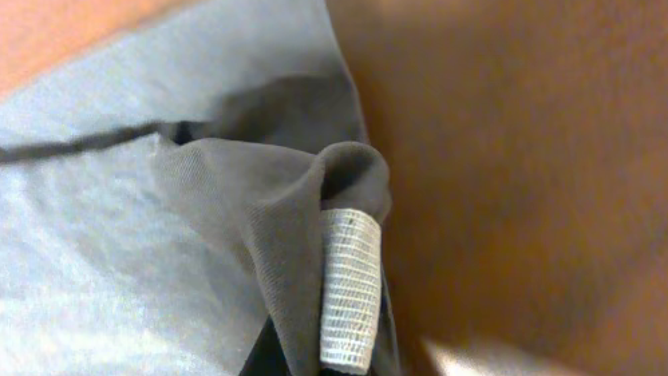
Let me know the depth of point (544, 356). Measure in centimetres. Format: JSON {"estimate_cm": 11.5}
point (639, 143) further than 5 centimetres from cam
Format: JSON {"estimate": true}
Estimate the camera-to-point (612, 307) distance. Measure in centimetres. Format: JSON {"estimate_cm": 11.1}
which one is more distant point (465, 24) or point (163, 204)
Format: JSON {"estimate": "point (163, 204)"}
